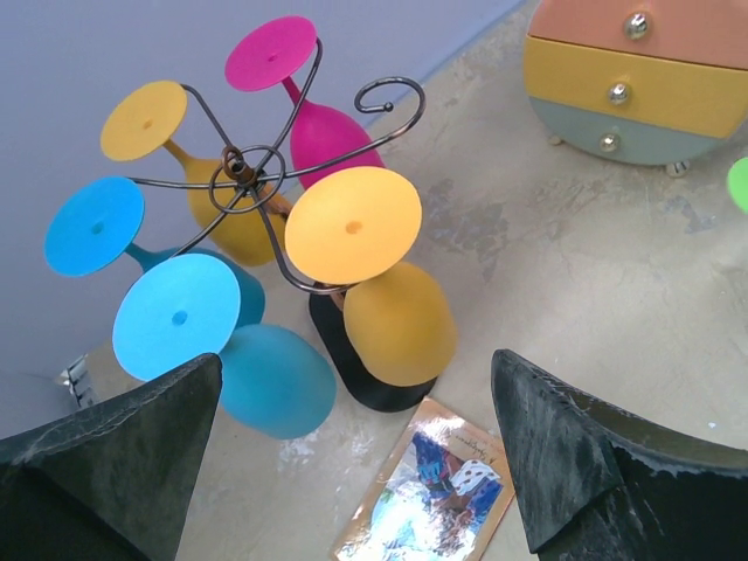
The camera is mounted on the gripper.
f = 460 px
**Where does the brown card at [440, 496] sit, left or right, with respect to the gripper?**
Right.

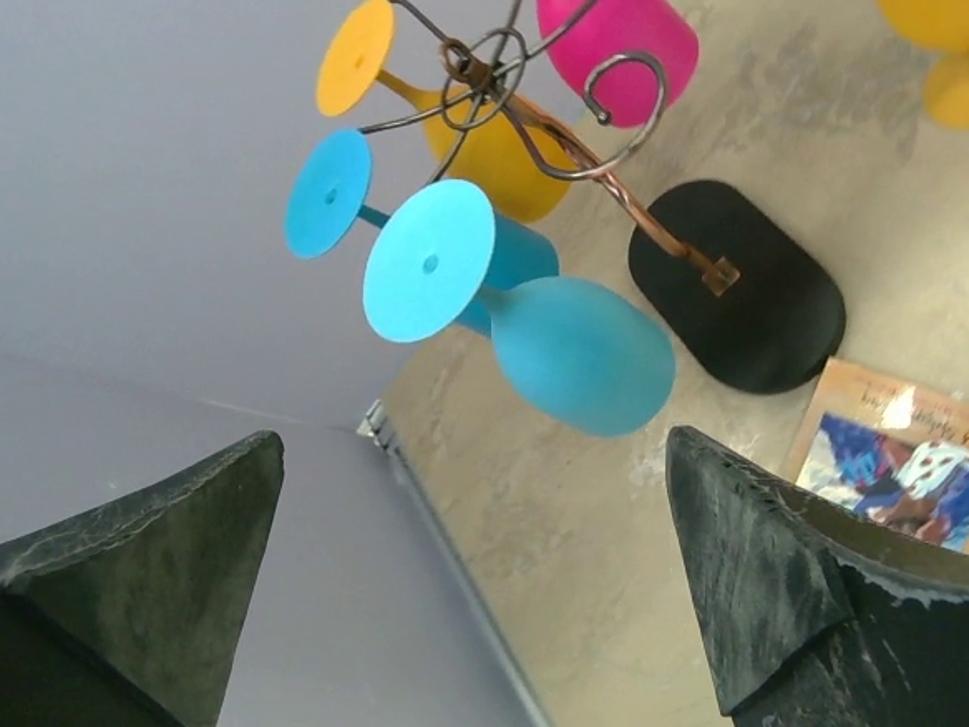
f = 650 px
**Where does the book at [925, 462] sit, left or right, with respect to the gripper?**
Right.

